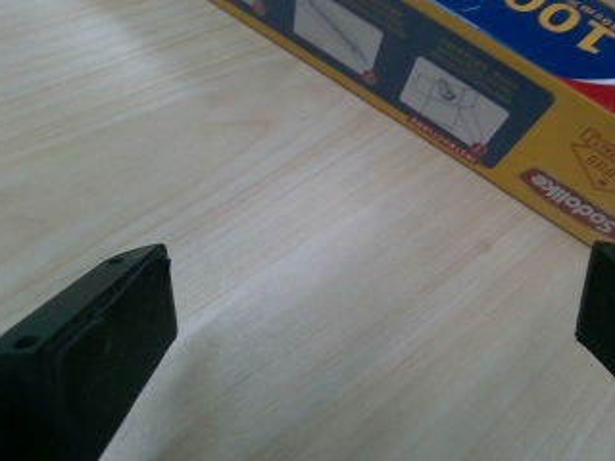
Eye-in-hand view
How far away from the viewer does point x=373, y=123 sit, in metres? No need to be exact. 0.17 m
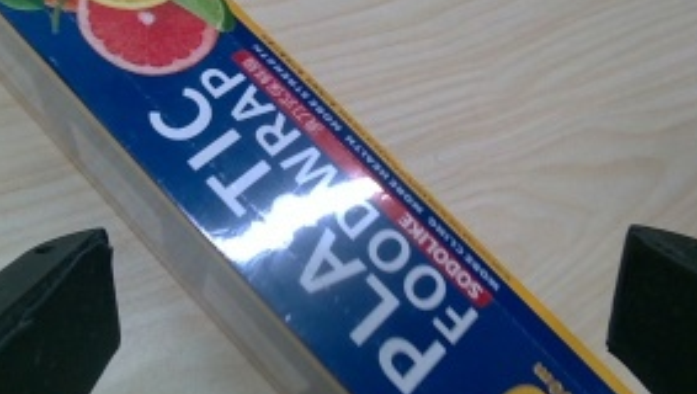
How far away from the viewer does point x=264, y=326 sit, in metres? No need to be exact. 0.12 m
